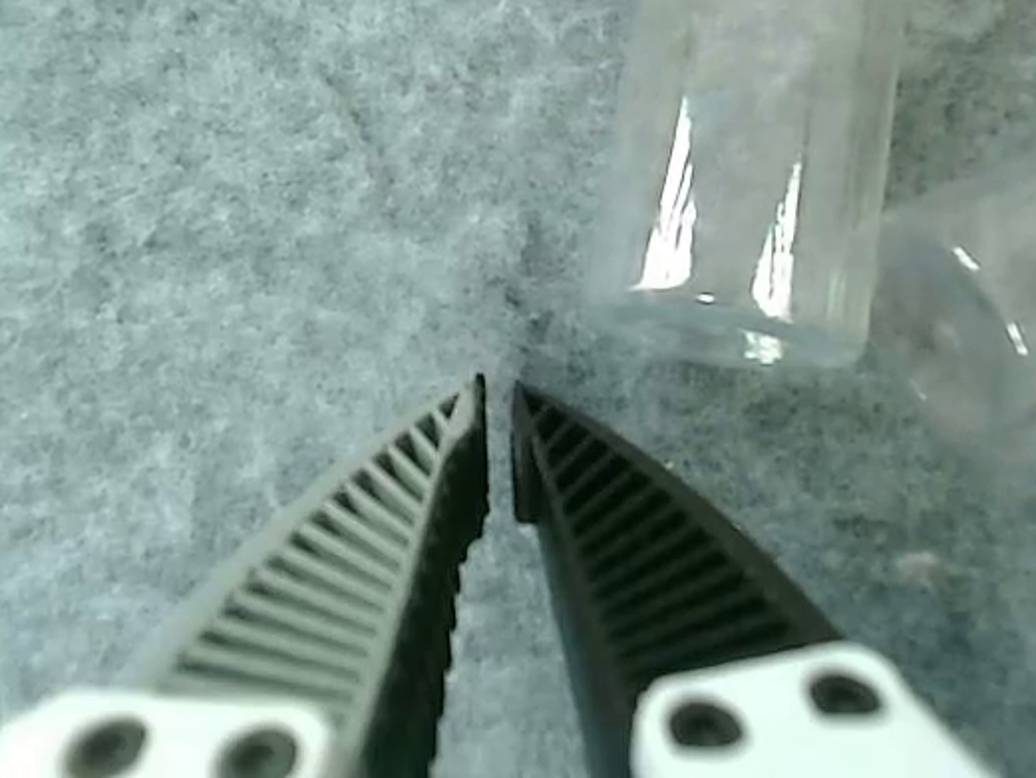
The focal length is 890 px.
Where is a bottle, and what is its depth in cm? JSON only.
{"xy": [760, 6], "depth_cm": 14.4}
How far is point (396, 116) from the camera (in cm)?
15.4
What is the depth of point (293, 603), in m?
0.089
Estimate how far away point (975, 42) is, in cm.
15.1
